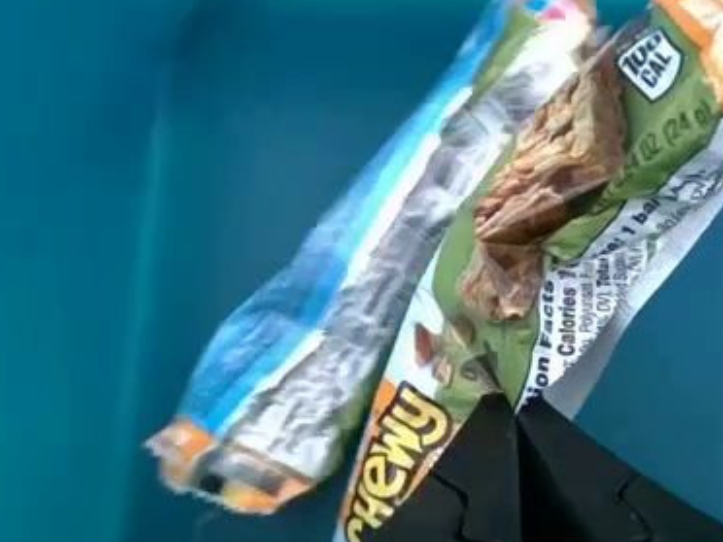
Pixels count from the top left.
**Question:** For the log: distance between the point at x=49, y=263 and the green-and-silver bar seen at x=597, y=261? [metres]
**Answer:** My estimate is 0.103 m.

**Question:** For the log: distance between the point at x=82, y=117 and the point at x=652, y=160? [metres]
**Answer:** My estimate is 0.114 m.

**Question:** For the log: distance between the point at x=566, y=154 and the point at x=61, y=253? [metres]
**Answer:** My estimate is 0.101 m.

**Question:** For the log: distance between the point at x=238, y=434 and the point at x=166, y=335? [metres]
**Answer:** My estimate is 0.037 m.

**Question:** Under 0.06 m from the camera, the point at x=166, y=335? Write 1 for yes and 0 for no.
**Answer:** 0

